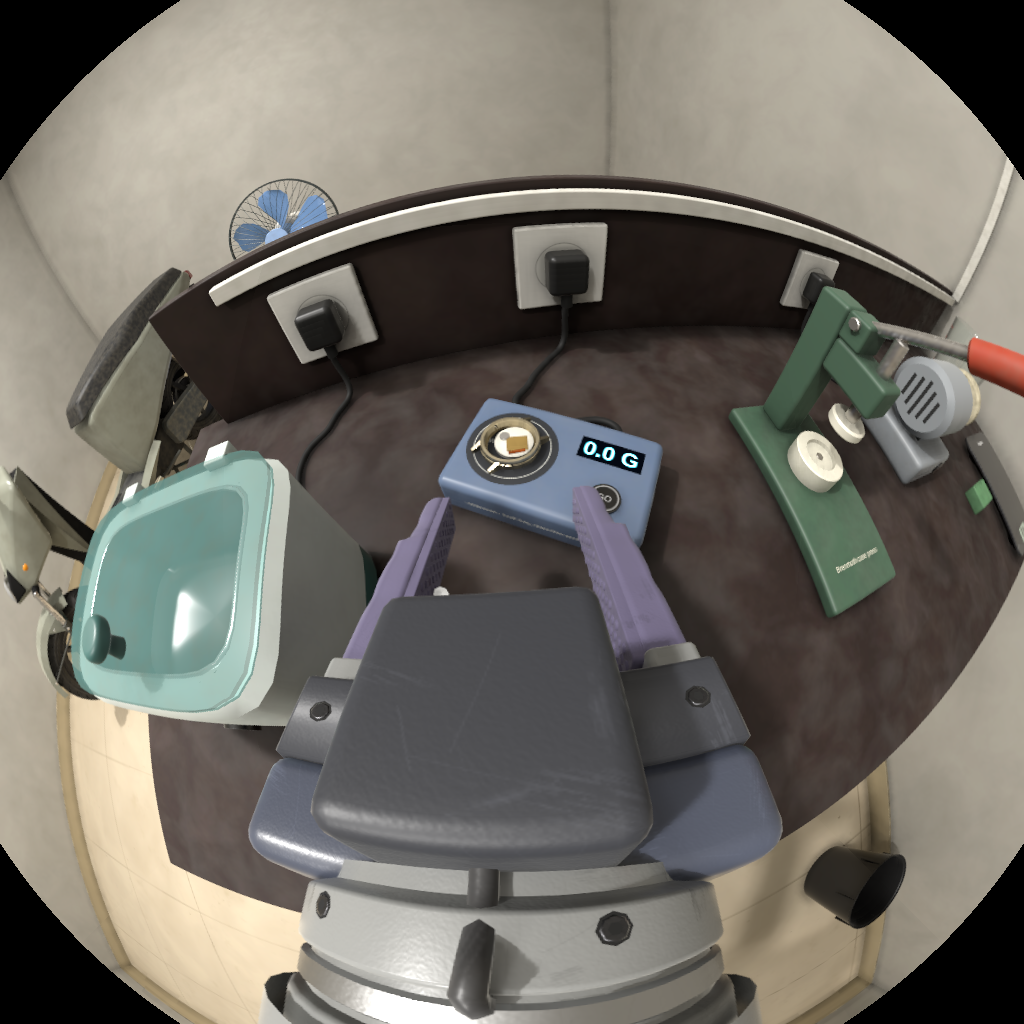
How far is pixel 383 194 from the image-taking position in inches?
53.59

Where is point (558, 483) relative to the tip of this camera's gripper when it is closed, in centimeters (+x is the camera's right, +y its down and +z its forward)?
(2.8, -1.6, 5.6)

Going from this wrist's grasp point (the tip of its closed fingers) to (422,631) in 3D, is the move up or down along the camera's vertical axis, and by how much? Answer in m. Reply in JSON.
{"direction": "down", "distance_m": 0.017}

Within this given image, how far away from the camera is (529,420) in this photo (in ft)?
0.82

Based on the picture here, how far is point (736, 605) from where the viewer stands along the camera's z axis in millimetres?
210

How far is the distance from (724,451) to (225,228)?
99.73 inches

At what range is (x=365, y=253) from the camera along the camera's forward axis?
0.773 ft

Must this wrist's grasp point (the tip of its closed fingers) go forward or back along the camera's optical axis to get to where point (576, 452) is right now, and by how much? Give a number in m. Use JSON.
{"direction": "forward", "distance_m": 0.067}

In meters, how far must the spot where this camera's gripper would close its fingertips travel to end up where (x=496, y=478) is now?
0.07

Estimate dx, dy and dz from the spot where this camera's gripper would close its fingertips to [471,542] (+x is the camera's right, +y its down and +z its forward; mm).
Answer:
(-28, 22, 79)

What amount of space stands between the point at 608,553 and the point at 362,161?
7.335 ft

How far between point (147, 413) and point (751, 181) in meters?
2.38

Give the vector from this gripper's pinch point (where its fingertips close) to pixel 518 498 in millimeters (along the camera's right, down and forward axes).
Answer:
(4, -6, 53)

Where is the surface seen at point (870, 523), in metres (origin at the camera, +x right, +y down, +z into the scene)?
(0.310, 0.010, 0.210)

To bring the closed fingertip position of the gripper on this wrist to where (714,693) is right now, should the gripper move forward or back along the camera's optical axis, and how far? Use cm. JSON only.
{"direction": "back", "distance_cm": 11.7}

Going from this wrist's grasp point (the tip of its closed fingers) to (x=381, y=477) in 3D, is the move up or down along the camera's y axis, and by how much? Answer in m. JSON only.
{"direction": "up", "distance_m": 0.026}

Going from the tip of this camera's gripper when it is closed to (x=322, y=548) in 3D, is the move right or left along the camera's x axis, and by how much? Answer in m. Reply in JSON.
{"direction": "left", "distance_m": 0.092}

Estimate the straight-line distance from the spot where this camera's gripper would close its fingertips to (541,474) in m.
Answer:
0.07

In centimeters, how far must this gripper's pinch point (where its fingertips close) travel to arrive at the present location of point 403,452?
15.8

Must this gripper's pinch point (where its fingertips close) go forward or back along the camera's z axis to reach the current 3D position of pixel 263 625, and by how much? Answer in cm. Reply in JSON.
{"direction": "back", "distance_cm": 6.1}
